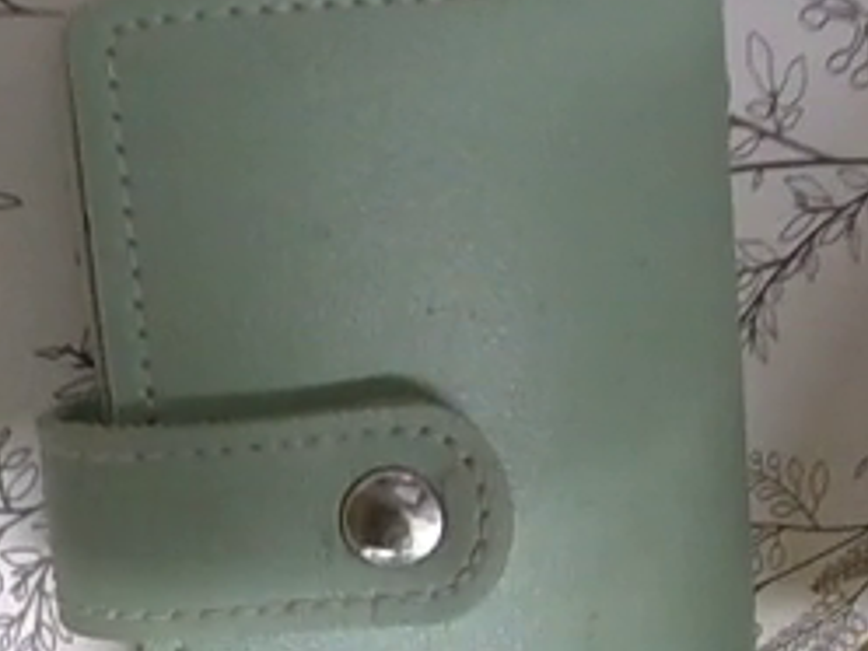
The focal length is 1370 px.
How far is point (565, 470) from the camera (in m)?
0.142
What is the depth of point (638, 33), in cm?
14.2
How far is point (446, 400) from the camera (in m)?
0.137
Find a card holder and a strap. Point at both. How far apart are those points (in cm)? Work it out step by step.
Card holder: pixel (400, 474), depth ≈ 13.2 cm
Strap: pixel (197, 526), depth ≈ 13.2 cm
Offset in the image plane ≈ 2.0 cm
Depth offset = 13.2 − 13.2 = 0.0 cm
Distance = √(offset in the image plane² + depth offset²) = √(2.0² + 0.0²) = 2.0 cm
